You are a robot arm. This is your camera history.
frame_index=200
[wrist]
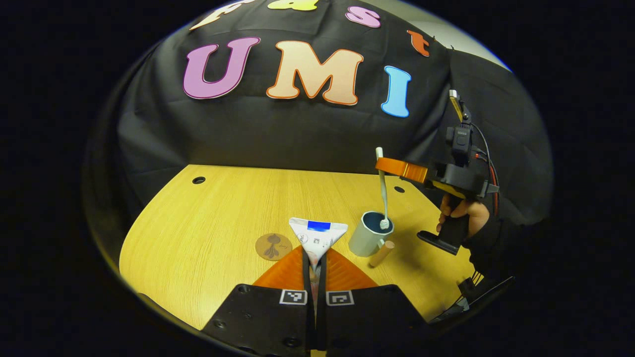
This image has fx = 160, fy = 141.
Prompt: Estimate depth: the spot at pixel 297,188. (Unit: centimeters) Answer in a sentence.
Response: The spot at pixel 297,188 appears at a camera distance of 51.5 centimetres.

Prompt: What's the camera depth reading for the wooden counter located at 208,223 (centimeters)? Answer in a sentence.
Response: Looking through the camera, the wooden counter located at 208,223 is about 29.7 centimetres away.

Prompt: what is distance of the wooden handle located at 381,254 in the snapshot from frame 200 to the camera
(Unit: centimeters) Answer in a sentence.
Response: The wooden handle located at 381,254 in the snapshot from frame 200 has a depth from the camera of 23.6 centimetres.

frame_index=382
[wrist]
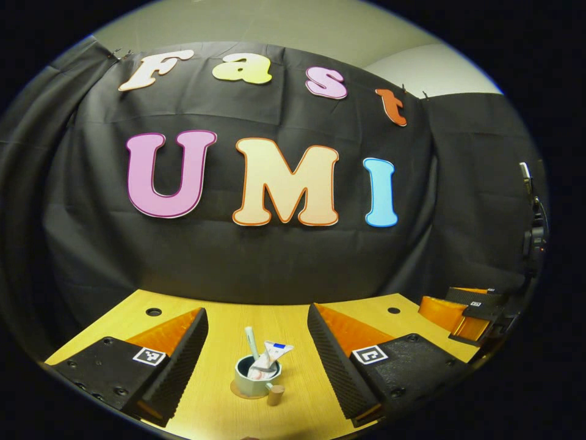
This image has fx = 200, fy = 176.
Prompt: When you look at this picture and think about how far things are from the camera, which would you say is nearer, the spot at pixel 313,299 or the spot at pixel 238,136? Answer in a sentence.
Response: The spot at pixel 313,299 and the spot at pixel 238,136 differ in depth, and the closer of them is the spot at pixel 238,136.

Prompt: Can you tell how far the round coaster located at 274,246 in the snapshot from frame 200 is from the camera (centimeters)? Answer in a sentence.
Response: The round coaster located at 274,246 in the snapshot from frame 200 is at a depth of 28.0 centimetres.

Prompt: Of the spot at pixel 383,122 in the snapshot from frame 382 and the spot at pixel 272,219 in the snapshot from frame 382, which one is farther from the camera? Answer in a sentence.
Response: Ranking the spot at pixel 272,219 in the snapshot from frame 382 and the spot at pixel 383,122 in the snapshot from frame 382 by depth, the farther comes out as the spot at pixel 383,122 in the snapshot from frame 382.

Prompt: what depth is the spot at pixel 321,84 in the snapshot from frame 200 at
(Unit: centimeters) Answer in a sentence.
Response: From the lens, the spot at pixel 321,84 in the snapshot from frame 200 is about 50.1 centimetres away.

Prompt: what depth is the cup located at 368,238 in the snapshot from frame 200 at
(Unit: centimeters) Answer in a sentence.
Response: The cup located at 368,238 in the snapshot from frame 200 has a depth from the camera of 26.4 centimetres.

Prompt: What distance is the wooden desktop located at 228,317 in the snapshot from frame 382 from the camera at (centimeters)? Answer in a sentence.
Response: The scene depth at the wooden desktop located at 228,317 in the snapshot from frame 382 is 51.6 centimetres.

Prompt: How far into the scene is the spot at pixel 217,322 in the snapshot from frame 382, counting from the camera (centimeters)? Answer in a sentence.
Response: The depth of the spot at pixel 217,322 in the snapshot from frame 382 is 47.4 centimetres.

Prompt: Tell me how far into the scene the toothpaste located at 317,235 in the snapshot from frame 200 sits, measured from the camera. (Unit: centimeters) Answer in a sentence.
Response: Along the camera's viewing axis, the toothpaste located at 317,235 in the snapshot from frame 200 is 12.8 centimetres out.

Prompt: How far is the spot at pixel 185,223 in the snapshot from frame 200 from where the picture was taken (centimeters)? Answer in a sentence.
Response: The distance between the lens and the spot at pixel 185,223 in the snapshot from frame 200 is 27.4 centimetres.

